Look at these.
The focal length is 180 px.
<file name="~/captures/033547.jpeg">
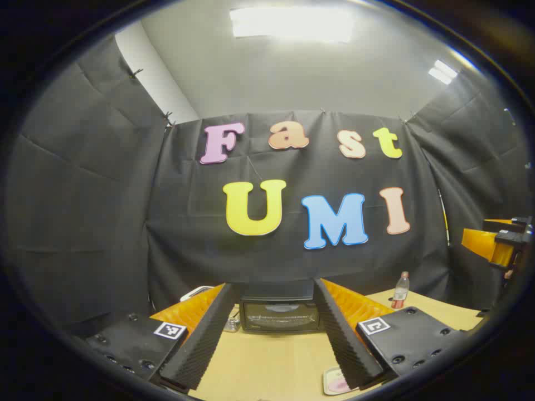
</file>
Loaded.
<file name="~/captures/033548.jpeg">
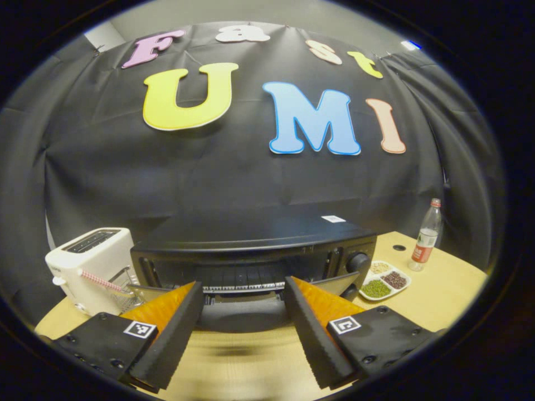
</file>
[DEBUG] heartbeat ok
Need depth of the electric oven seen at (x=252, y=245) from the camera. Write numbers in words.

twenty centimetres

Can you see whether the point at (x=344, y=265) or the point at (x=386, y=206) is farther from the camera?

the point at (x=386, y=206)

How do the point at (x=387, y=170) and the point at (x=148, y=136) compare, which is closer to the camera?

the point at (x=148, y=136)

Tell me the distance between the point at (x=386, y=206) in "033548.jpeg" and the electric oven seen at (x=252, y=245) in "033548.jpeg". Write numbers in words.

sixty-nine centimetres

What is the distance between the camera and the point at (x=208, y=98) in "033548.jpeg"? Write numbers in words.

forty-seven centimetres

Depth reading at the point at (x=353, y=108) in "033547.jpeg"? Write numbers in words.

two hundred thirty centimetres

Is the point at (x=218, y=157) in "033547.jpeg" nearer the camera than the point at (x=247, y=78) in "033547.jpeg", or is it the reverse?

the point at (x=218, y=157) in "033547.jpeg"

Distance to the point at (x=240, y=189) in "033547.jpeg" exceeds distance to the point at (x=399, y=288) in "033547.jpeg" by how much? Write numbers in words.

fifty-three centimetres

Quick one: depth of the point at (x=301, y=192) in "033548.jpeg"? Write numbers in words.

fifty-six centimetres

